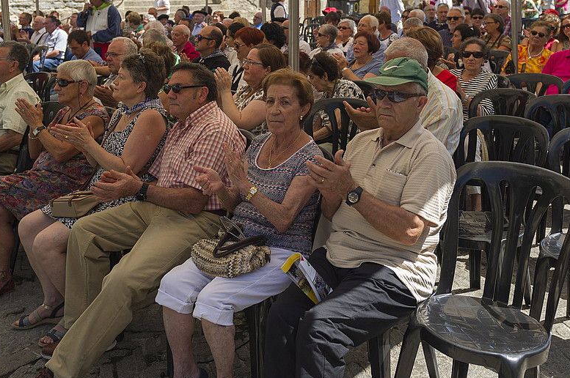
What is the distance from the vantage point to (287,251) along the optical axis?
3.14 meters

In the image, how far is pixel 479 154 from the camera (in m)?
4.22

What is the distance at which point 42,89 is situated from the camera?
6525 mm

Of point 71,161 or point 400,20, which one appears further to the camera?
point 400,20

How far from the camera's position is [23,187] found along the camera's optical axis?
4456mm

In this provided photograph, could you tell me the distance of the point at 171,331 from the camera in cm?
313

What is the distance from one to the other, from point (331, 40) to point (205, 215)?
5.29m

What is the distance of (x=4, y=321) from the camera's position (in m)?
4.12

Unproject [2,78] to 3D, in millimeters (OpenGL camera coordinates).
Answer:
(-1881, 740, -4992)

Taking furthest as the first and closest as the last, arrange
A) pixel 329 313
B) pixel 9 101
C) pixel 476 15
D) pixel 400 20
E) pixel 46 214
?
pixel 400 20 → pixel 476 15 → pixel 9 101 → pixel 46 214 → pixel 329 313

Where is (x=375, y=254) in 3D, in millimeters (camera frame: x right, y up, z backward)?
(353, -255, -2897)

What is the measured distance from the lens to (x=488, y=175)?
309 cm

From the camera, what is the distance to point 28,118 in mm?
4353

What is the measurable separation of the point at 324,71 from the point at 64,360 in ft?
9.12

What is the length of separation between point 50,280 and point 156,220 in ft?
2.70

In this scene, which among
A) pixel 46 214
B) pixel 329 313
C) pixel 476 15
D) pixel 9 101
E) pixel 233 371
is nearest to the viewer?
pixel 329 313

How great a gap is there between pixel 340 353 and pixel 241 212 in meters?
0.94

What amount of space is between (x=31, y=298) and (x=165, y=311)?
5.27ft

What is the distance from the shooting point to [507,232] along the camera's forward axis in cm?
315

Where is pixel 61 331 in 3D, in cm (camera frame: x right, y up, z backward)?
(-111, -71, -373)

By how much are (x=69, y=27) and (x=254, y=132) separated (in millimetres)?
9620

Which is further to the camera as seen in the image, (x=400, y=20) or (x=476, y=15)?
(x=400, y=20)

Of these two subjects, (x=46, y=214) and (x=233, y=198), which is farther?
(x=46, y=214)
